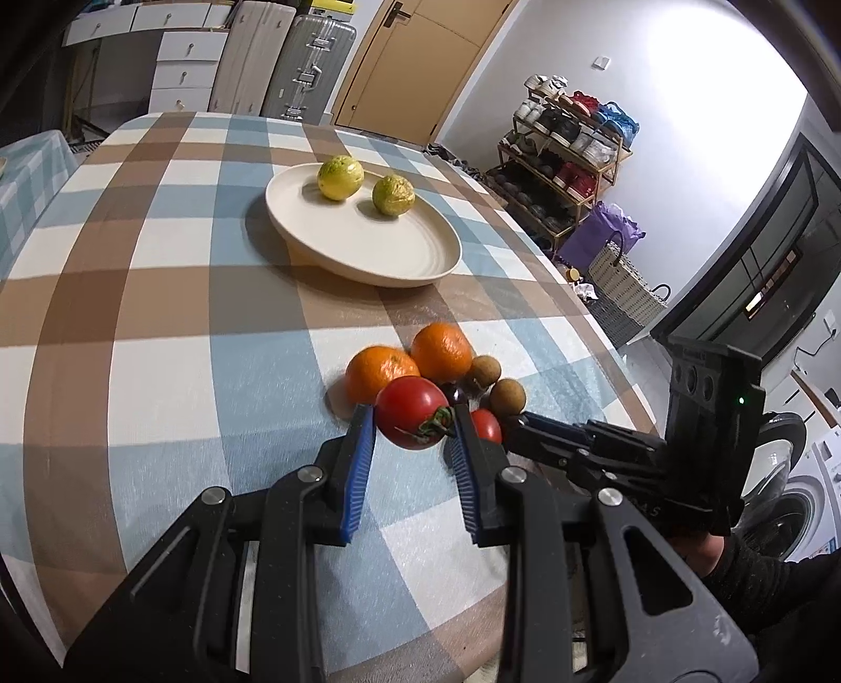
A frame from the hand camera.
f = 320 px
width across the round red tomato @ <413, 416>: 1.1 in
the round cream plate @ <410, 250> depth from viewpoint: 12.2 in
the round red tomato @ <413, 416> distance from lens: 4.6 in
